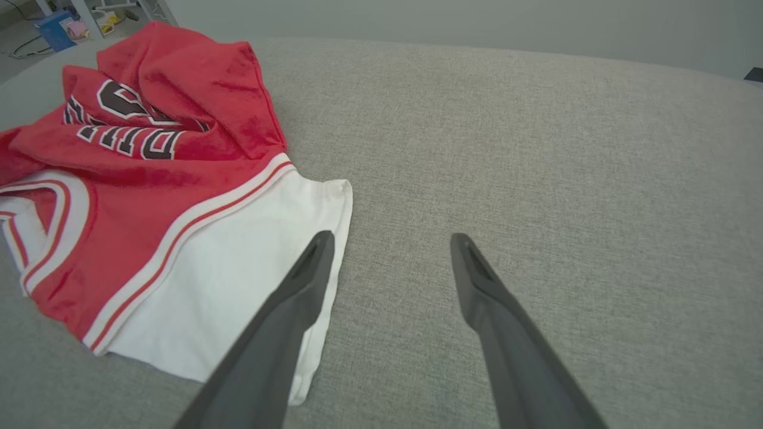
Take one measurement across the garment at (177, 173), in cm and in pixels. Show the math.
True span ≈ 22.0 cm
Edge pixels: (132, 357), (210, 40)
Span in the image = √((210 - 132)² + (357 - 40)²) = 326 px
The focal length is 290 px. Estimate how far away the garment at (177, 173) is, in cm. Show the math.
Depth = focal length · true span / span in the image = 290 · 22.0 / 326 = 19.6 cm
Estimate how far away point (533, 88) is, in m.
0.267
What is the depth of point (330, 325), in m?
0.158
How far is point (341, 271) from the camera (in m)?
0.172
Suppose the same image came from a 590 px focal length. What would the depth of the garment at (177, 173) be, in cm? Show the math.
Depth = focal length · true span / span in the image = 590 · 22.0 / 326 = 39.8 cm
